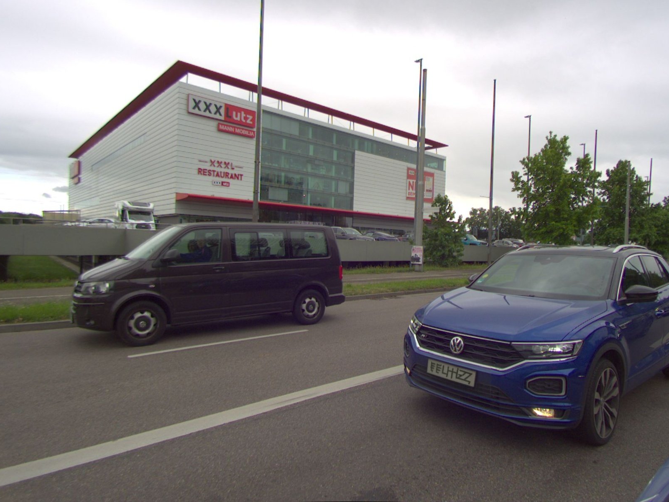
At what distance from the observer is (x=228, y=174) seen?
76.1m

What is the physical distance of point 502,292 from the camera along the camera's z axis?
4.04m

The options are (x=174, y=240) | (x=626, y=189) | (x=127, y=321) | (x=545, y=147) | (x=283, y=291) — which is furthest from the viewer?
(x=626, y=189)

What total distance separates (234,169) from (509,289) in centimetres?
7673

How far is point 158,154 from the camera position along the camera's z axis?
253 ft

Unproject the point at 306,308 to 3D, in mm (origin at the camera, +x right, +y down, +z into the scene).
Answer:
(-538, 1092, 8183)

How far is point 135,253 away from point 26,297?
4200 millimetres

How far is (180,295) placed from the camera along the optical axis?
22.2 feet

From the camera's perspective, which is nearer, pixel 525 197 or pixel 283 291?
pixel 283 291

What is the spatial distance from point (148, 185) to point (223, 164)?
57.2 feet

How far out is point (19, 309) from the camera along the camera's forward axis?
814cm

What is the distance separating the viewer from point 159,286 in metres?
6.65

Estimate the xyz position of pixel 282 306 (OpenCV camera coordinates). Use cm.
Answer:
(-96, 100, 784)

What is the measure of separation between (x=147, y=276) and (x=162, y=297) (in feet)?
1.28

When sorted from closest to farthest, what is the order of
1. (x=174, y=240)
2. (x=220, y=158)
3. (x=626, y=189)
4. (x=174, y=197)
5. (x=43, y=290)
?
(x=174, y=240) → (x=43, y=290) → (x=626, y=189) → (x=174, y=197) → (x=220, y=158)

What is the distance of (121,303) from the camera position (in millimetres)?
6609

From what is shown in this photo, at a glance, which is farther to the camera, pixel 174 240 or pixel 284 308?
pixel 284 308

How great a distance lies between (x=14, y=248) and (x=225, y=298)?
16622mm

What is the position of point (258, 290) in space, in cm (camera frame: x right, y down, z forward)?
(-136, 69, 754)

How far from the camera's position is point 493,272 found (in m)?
4.73

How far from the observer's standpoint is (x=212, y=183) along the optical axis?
74136mm

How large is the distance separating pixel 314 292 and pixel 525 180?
30364 millimetres

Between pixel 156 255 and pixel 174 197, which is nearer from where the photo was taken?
pixel 156 255
